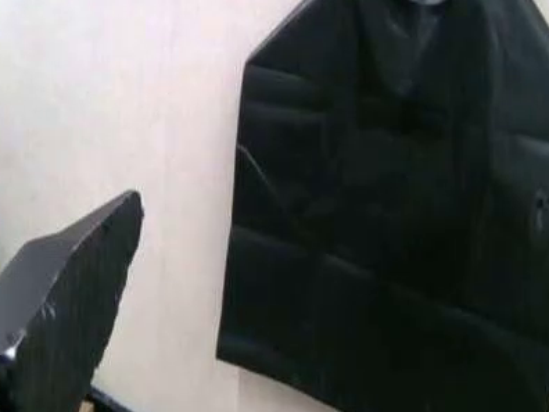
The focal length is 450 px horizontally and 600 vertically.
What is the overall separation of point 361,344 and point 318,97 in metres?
0.18

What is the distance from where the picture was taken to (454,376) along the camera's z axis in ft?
1.28

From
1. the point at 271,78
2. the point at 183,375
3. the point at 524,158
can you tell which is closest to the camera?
the point at 524,158

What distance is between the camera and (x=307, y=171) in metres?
0.43

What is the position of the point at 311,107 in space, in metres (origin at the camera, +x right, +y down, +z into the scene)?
(0.034, -0.068, 0.415)

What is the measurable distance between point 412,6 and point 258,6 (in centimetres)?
15.2

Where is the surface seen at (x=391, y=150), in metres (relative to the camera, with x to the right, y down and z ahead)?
(0.102, -0.036, 0.389)

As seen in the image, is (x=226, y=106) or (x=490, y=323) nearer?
(x=490, y=323)

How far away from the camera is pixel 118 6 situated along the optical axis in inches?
20.21

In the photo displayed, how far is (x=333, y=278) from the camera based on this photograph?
43.0 cm

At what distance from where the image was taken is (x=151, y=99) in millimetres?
516

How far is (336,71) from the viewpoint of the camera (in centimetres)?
39.9

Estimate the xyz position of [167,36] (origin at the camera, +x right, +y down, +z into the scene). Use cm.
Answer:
(-11.7, -13.8, 49.2)

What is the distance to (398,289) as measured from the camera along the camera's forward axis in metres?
0.41

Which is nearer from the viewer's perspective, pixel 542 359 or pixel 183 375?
pixel 542 359

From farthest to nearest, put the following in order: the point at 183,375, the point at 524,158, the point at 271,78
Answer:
the point at 183,375, the point at 271,78, the point at 524,158

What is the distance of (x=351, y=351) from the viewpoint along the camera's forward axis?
1.420 feet

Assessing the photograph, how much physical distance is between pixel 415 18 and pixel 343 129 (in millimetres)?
92

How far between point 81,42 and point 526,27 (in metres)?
0.48

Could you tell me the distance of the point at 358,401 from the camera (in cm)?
43.7

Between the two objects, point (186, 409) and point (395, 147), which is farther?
point (186, 409)

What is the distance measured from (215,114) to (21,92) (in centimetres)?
30.9

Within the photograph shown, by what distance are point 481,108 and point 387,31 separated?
0.09m
